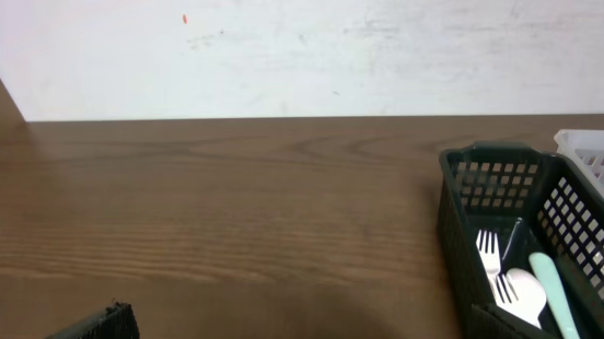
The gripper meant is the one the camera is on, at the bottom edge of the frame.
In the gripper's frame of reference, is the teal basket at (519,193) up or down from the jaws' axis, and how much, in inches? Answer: The gripper should go 3.8 in down.
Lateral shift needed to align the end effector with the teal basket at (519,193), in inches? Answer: It's 9.7 in to the right.
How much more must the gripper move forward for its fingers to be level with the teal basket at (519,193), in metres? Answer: 0.285 m more.
